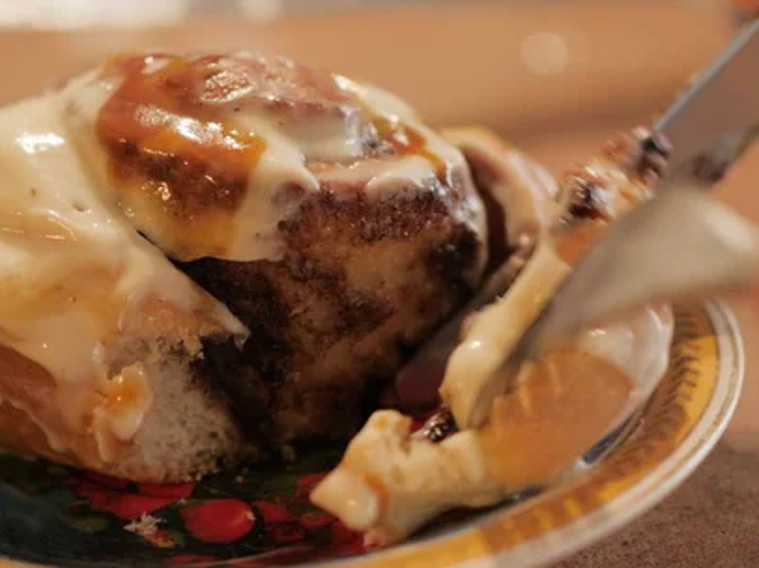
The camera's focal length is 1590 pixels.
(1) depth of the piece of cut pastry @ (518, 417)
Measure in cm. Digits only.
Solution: 22.8
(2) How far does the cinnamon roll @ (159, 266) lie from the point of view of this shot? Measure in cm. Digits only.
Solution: 24.6
